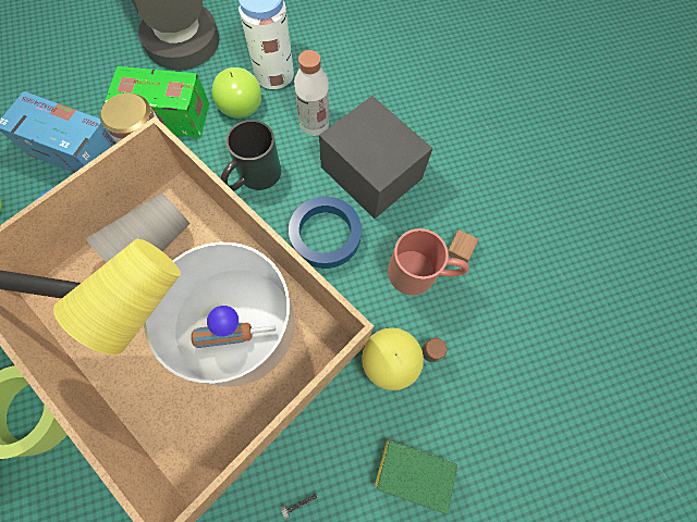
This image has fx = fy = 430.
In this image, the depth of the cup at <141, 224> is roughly 56.6 centimeters.
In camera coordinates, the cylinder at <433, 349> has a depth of 56.2 centimeters.
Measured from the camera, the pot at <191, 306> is 60.0 centimeters away.
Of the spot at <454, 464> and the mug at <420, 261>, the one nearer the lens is the spot at <454, 464>.
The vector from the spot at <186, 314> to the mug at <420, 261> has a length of 34.1 centimeters.
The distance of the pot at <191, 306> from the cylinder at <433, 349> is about 33.7 centimeters.
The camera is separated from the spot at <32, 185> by 66.6 centimeters.
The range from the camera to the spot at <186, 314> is 59.6 centimeters.
